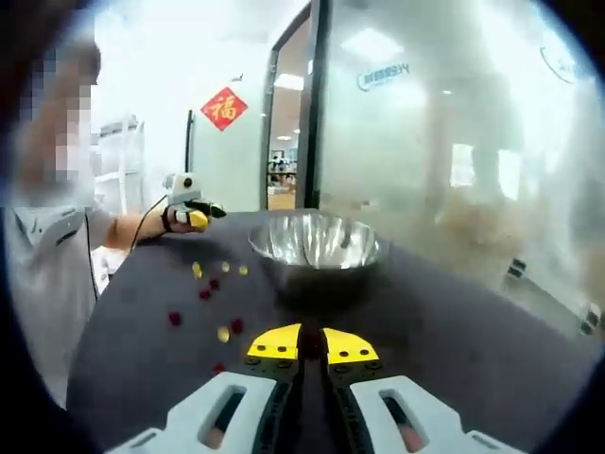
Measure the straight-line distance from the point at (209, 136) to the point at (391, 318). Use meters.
1.922
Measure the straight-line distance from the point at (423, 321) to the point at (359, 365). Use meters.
0.233
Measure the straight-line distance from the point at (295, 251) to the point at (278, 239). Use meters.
0.034
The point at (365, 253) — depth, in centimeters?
29.9
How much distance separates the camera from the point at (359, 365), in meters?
0.065
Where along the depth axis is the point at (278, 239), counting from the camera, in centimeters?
32.9
